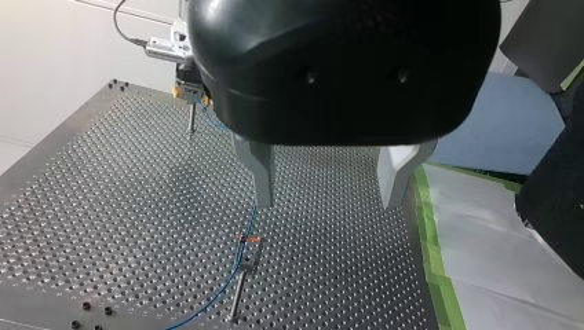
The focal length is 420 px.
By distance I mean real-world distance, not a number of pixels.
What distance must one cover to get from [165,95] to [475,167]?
873 millimetres

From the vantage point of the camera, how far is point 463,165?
46.51 inches

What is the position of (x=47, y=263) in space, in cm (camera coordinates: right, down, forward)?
(-36.6, 12.6, 61.7)

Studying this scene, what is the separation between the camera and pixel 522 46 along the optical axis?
5.012 feet

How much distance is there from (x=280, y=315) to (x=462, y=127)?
0.911 metres

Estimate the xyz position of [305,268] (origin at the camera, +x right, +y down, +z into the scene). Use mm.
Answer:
(14, 158, 727)

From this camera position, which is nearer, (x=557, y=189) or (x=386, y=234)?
(x=386, y=234)

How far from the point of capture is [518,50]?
5.052ft

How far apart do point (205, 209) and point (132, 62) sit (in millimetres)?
1007

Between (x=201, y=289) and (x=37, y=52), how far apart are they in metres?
1.385

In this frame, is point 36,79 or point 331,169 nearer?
point 331,169

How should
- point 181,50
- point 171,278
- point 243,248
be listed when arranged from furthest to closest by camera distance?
point 181,50 → point 243,248 → point 171,278

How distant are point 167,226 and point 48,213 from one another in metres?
0.189

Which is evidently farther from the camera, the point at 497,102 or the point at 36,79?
the point at 36,79

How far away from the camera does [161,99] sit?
108.6 centimetres

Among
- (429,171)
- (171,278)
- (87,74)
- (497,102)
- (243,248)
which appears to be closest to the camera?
(171,278)

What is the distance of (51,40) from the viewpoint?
152.8 centimetres

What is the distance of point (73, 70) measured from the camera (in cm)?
158.9

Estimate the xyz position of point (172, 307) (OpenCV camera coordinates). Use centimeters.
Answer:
(-17.9, 18.7, 60.8)

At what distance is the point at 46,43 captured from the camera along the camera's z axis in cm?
153.7

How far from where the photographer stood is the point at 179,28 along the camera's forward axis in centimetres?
84.4

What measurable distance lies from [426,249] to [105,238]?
59.8cm

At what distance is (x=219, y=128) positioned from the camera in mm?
1034
